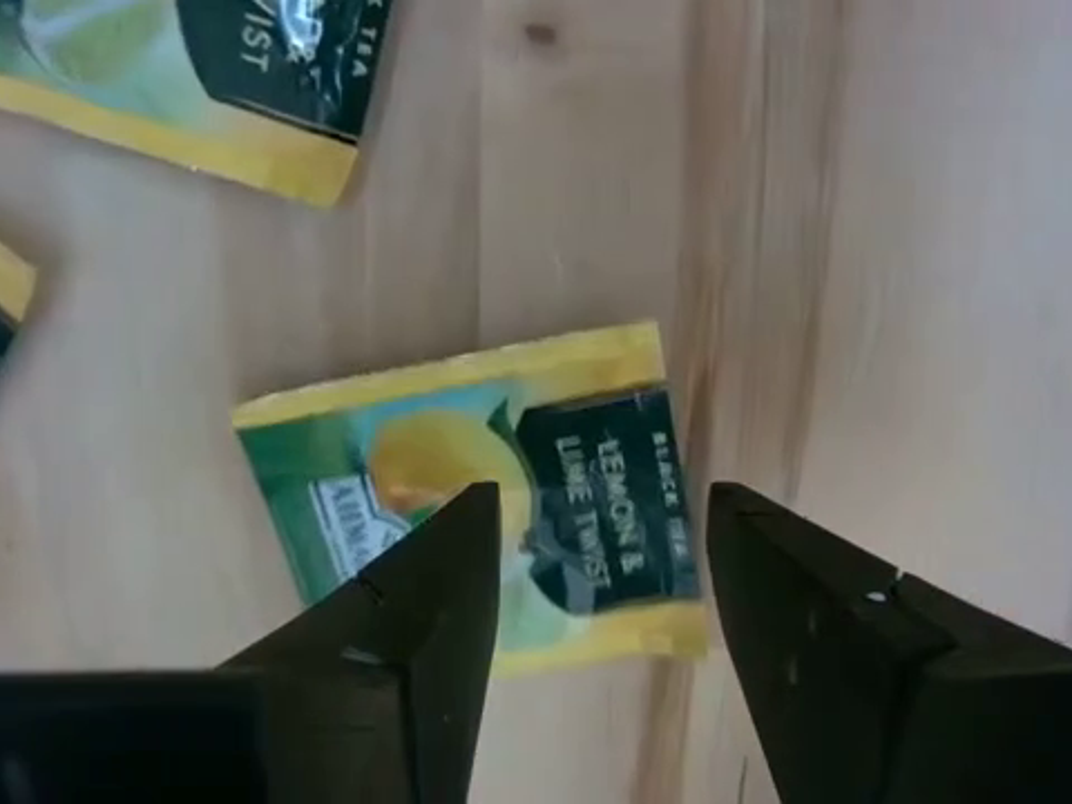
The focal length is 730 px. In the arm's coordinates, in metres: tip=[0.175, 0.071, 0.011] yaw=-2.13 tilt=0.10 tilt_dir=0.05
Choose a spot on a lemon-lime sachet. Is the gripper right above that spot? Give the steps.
Lemon-lime sachet: at (541, 416)
Going straight down, the gripper lands at: (617, 473)
Error right in the picture ≈ -0.013 m
Error up in the picture ≈ 0.011 m
Picture right, in the arm's axes = (cos(yaw), sin(yaw)) = (cos(-2.13), sin(-2.13)) = (-0.531, -0.848)
Picture up, in the arm's axes = (-sin(yaw), cos(yaw)) = (0.848, -0.531)
Move = error right × picture right + error up × picture up = -0.013 × (-0.531, -0.848) + 0.011 × (0.848, -0.531) = (0.016, 0.005) m
New position = tip + move = (0.175, 0.071) + (0.016, 0.005) = (0.191, 0.076) m
Length of the move = √(0.016² + 0.005²) = 0.017 m
Lined up (within 0.02 m)? 0.017 < 0.02, so yes
